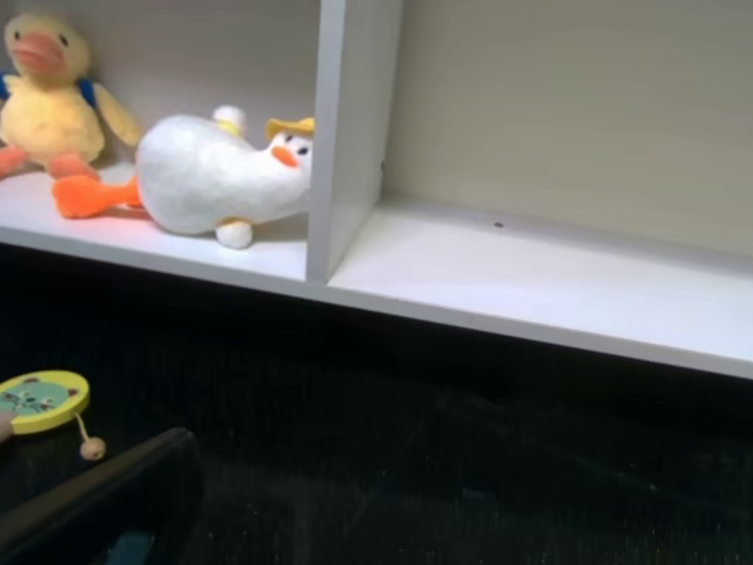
On the screen, which way vertically is the small green rattle drum from the white plush duck? Up or down?
down

I need the white plush duck at the yellow duck plush. Do I move it left or right in the picture?
left

In image coordinates, must the small green rattle drum move up or down to reach the yellow duck plush?
up

left or right: which way does the small green rattle drum go to reach the white plush duck?
right

